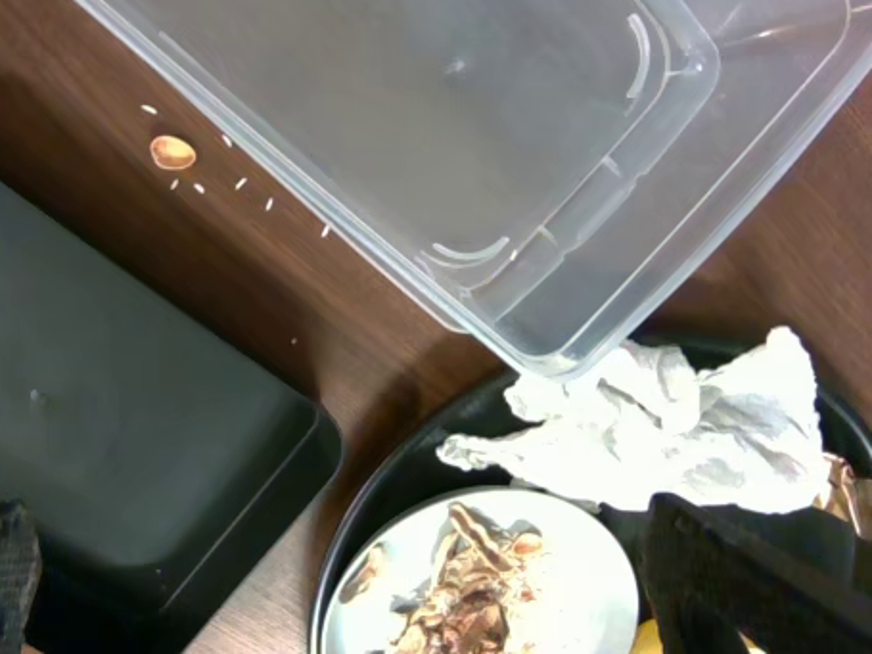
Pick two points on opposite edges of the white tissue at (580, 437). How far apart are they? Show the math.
Actual size ≈ 21.1 cm
Edges: (437, 451), (817, 416)
Size in the image = √((817 − 437)² + (451 − 416)²) = 382 px
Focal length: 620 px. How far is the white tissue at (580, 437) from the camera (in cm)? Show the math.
Depth = focal length × actual size ÷ size in the image = 620 × 21.1 ÷ 382 = 34.2 cm
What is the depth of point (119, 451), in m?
0.330
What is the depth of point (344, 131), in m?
0.301
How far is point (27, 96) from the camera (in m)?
0.286
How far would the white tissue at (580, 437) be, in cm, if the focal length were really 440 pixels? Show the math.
Depth = focal length × actual size ÷ size in the image = 440 × 21.1 ÷ 382 = 24.3 cm
